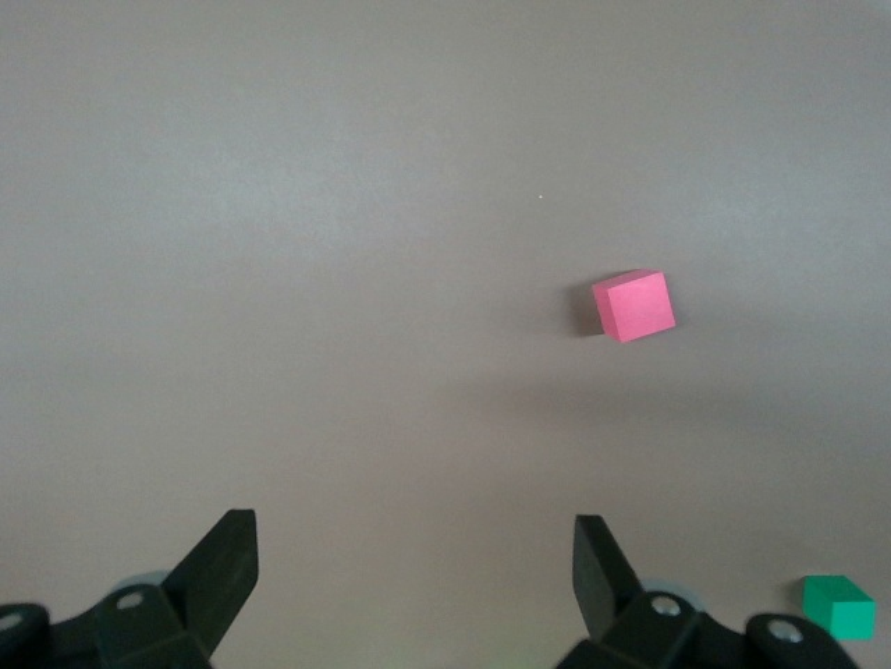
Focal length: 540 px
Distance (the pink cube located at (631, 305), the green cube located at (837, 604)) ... 44.2 centimeters
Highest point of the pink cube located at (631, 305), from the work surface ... 6.0 centimeters
